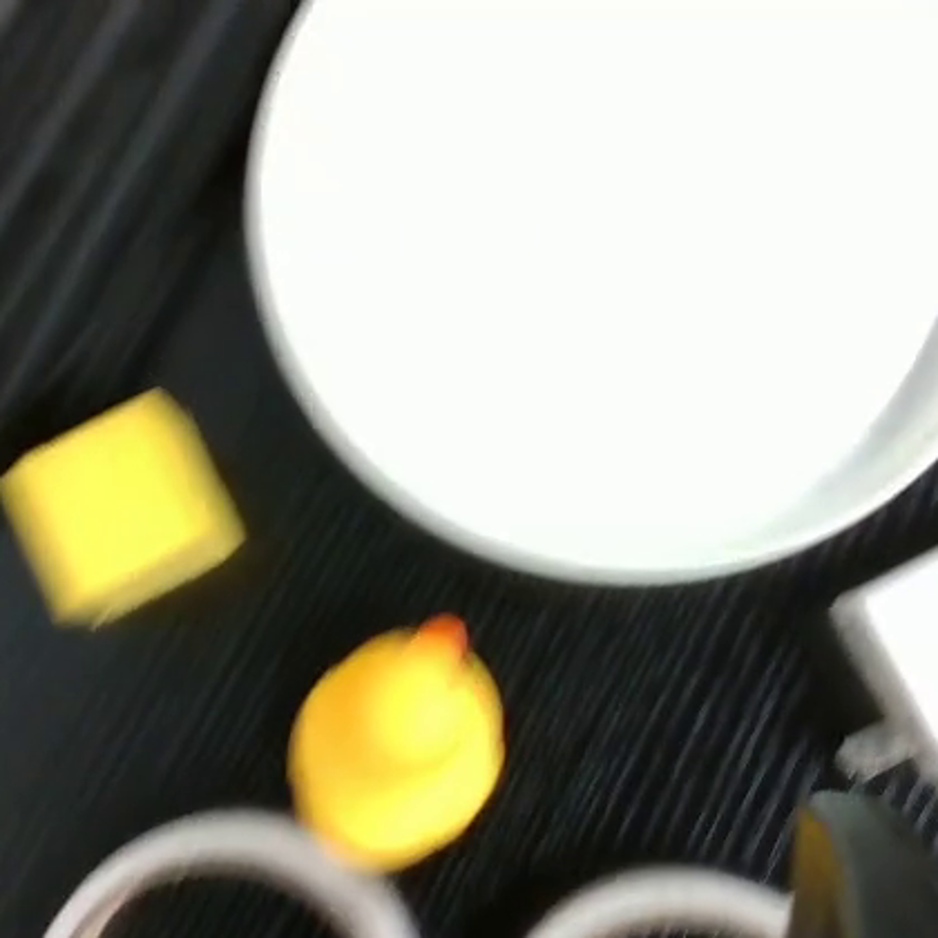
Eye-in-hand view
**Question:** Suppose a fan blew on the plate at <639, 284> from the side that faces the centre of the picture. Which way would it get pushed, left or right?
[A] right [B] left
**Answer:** [A] right

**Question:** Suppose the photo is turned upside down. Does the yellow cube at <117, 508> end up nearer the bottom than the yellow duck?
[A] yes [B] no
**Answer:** [A] yes

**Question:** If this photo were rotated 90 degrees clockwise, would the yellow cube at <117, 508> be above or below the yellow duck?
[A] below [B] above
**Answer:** [B] above

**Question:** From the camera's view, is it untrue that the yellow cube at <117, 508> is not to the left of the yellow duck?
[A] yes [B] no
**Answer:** [A] yes

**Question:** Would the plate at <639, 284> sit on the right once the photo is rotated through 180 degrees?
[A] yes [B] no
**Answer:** [B] no

